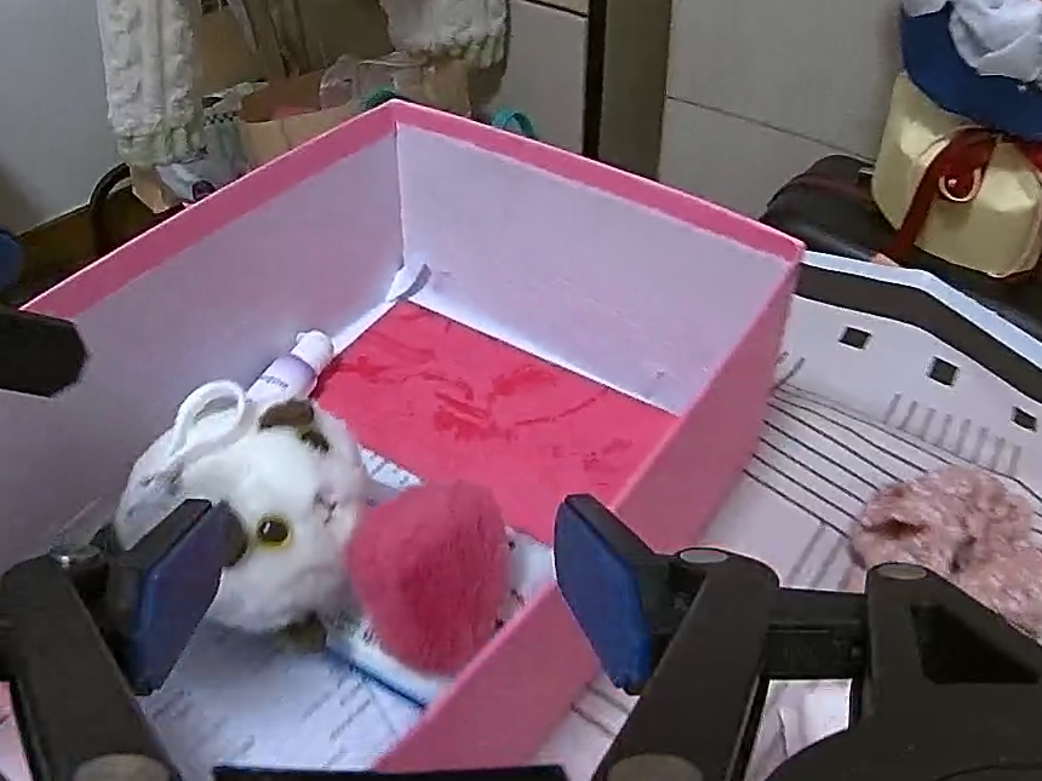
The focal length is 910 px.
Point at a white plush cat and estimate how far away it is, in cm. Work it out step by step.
Pixel: (278, 506)
Opposite edges: (168, 425), (348, 581)
Span in the image = √((348 - 168)² + (581 - 425)²) = 238 px
Real span ≈ 7.6 cm
Distance from the camera = focal length × real span / span in the image = 910 × 7.6 / 238 = 29.1 cm
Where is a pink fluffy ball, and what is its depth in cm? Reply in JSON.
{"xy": [429, 573], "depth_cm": 26.9}
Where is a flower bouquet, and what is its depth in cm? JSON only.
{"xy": [1017, 22], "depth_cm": 50.5}
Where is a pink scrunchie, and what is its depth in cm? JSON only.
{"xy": [968, 555], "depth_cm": 28.8}
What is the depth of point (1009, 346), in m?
0.434
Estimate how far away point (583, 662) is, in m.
0.273
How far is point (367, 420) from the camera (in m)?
0.406
